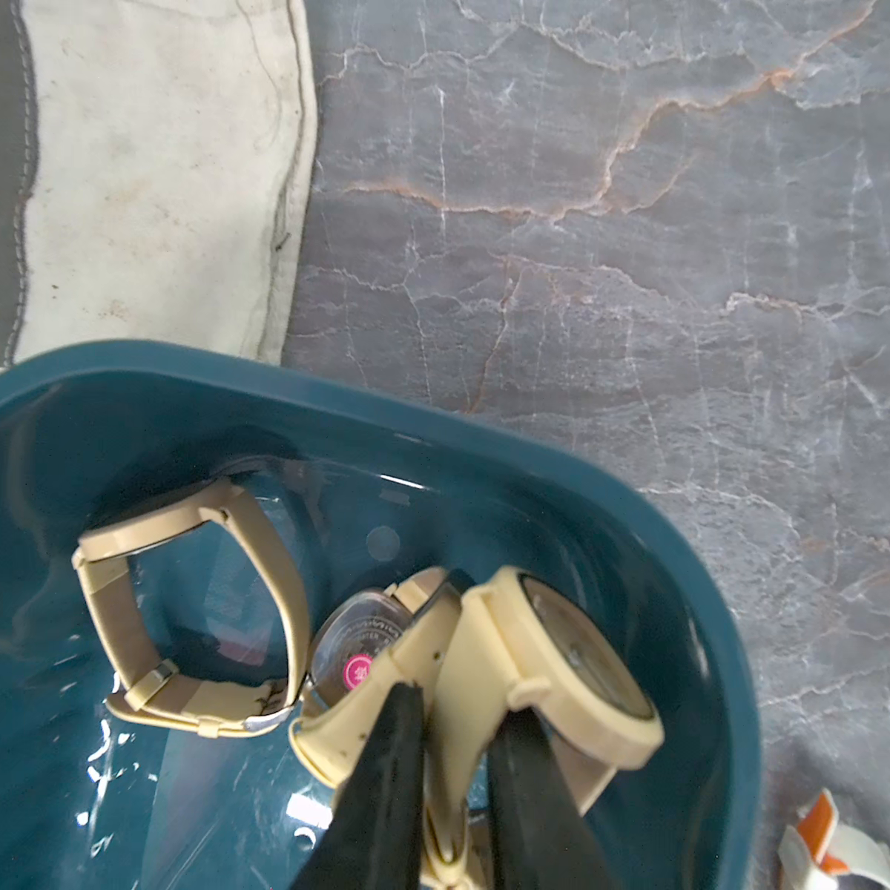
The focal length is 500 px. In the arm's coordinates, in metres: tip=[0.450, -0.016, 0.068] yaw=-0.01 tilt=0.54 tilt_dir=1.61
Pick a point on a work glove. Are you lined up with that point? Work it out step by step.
Work glove: at (35, 176)
Going straight down, the gripper lands at: (447, 712)
Error right in the image ≈ -0.131 m
Error up in the image ≈ 0.131 m
Image right, in the arm's axes = (cos(yaw), sin(yaw)) = (cos(-0.01), sin(-0.01)) = (1.000, -0.010)
Image up, in the arm's axes = (-sin(yaw), cos(yaw)) = (0.010, 1.000)
Move = error right * image right + error up * image up = -0.131 * (1.000, -0.010) + 0.131 * (0.010, 1.000) = (-0.130, 0.132) m
Target = tip + move = (0.450, -0.016) + (-0.130, 0.132) = (0.320, 0.116) m
Distance to move = sqrt((-0.130)^2 + 0.132^2) = 0.185 m
Lined up (within 0.02 m)? 0.185 >= 0.02, so no
